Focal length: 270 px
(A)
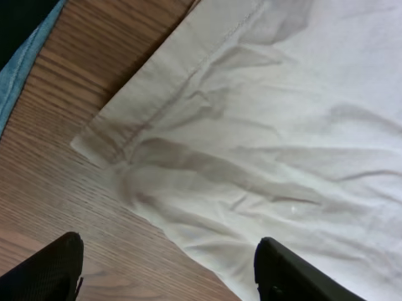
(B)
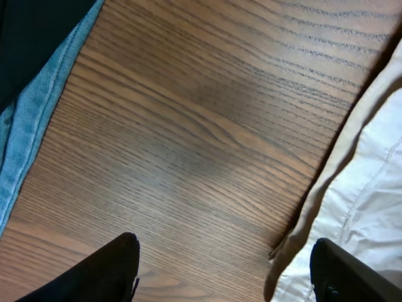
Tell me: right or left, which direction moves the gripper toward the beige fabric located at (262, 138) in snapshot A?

right

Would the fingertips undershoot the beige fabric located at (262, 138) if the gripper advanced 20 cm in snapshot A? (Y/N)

N

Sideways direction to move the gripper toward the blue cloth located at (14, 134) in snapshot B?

left

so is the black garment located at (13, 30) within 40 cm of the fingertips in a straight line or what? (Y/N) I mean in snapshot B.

Y

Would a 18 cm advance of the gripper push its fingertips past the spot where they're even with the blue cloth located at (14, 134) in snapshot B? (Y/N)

Y

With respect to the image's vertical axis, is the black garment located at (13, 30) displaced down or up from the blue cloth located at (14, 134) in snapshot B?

up

